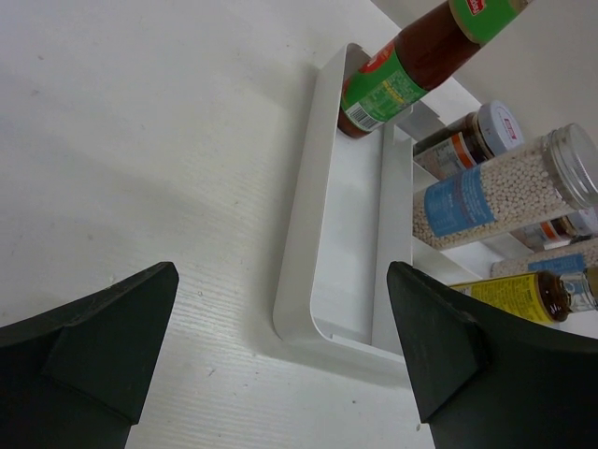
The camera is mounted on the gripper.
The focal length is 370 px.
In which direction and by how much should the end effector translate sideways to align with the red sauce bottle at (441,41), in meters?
Right 0.111 m.

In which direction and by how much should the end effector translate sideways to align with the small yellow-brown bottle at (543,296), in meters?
Right 0.179 m.

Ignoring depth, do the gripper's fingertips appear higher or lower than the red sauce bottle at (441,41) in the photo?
Lower.

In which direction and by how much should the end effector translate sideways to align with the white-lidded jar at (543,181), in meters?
Right 0.172 m.

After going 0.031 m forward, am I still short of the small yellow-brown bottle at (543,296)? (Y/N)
Y.

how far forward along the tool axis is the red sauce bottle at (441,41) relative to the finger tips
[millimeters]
185 mm.

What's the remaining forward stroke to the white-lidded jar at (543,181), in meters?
0.095 m.

